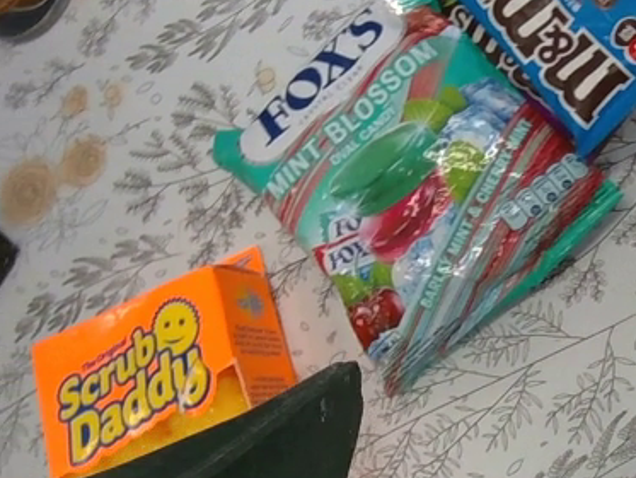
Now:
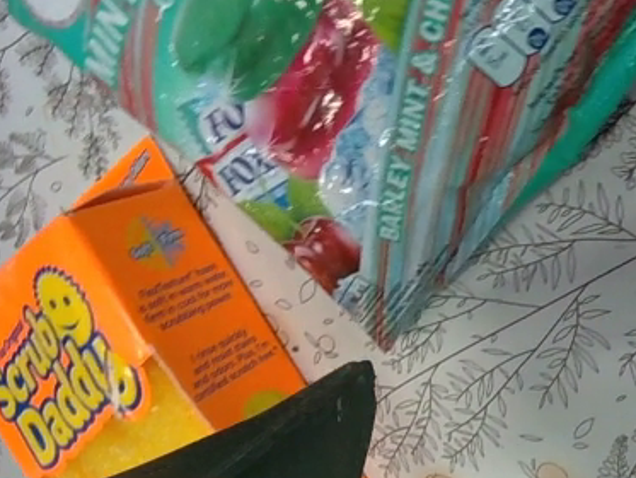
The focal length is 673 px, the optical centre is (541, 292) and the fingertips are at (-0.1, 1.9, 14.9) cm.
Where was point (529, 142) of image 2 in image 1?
[520, 263]
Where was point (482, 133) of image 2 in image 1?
[496, 252]
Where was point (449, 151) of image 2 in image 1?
[477, 258]
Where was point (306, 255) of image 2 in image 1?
[364, 314]
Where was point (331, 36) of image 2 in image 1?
[426, 192]
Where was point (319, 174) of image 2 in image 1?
[395, 262]
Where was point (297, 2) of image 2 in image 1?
[413, 173]
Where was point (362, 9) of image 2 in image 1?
[447, 182]
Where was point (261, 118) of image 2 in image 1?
[370, 227]
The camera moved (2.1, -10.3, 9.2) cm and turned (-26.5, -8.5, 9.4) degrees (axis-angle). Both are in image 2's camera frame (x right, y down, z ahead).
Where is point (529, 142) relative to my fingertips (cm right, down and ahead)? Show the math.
Match in image 1: (520, 263)
Lens distortion: small
Corrected for the turn = (520, 263) rotated by (26.5, 8.5, -9.4) degrees = (592, -85)
Disparity in y = -85 - 142 = -227 px
Pixels from centre = -85 - 292 = -377 px
Depth = (focal length × move down - pixels from centre × move ahead) / disparity = (673 × (-10.3) - (-377) × 9.2) / (-227) = (-6931.9 - (-3468.4)) / (-227) = -3463.5 / (-227) = 15.3 cm
Right of the camera = (x - centre x) × depth / focal length = (529 - 541) × 15.3 / 673 = -0.3 cm
Down from the camera = (y - centre y) × depth / focal length = (142 - 292) × 15.3 / 673 = -3.4 cm
Offset = (right, down, depth) - fingertips = (-0.3, -3.4, 15.3) - (-0.1, 1.9, 14.9) = (-0.2, -5.3, 0.4) cm
Would the fingertips close on that exact spot? no
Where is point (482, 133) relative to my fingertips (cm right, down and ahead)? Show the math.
Match in image 1: (496, 252)
Lens distortion: small
Corrected for the turn = (496, 252) rotated by (26.5, 8.5, -9.4) degrees = (563, -93)
Disparity in y = -93 - 133 = -226 px
Pixels from centre = -93 - 292 = -385 px
Depth = (focal length × move down - pixels from centre × move ahead) / disparity = (673 × (-10.3) - (-385) × 9.2) / (-226) = (-6931.9 - (-3542)) / (-226) = -3389.9 / (-226) = 15.0 cm
Right of the camera = (x - centre x) × depth / focal length = (482 - 541) × 15.0 / 673 = -1.3 cm
Down from the camera = (y - centre y) × depth / focal length = (133 - 292) × 15.0 / 673 = -3.5 cm
Offset = (right, down, depth) - fingertips = (-1.3, -3.5, 15.0) - (-0.1, 1.9, 14.9) = (-1.2, -5.4, 0.1) cm
Would the fingertips close on that exact spot? no
